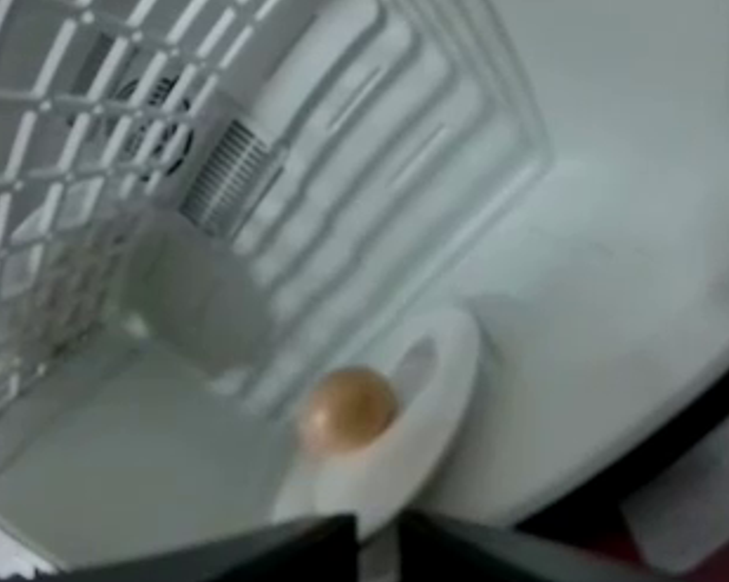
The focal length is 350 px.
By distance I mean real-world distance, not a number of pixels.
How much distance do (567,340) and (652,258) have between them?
4.4 cm

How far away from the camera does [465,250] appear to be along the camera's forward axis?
25.3cm

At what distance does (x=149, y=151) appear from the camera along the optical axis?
18.4 centimetres

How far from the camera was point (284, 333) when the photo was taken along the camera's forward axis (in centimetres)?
29.8

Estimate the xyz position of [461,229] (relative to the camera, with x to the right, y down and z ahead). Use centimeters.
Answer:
(7.0, -4.6, 25.6)

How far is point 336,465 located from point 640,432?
0.427ft

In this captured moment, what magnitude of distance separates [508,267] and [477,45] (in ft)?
0.40

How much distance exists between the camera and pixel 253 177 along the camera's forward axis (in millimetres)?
259

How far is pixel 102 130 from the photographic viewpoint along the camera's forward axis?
24.5 cm

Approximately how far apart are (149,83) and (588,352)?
216 millimetres

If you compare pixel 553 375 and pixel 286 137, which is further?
pixel 286 137

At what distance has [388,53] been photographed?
0.22m

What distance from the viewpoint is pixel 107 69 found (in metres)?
0.12

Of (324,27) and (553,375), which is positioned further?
(324,27)

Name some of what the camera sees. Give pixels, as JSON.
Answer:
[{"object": "plate", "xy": [425, 399]}]

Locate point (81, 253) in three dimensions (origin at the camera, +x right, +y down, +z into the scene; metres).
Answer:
(-0.171, -0.028, 0.185)

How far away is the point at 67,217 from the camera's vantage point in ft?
0.51

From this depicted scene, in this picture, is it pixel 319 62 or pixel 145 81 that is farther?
pixel 319 62
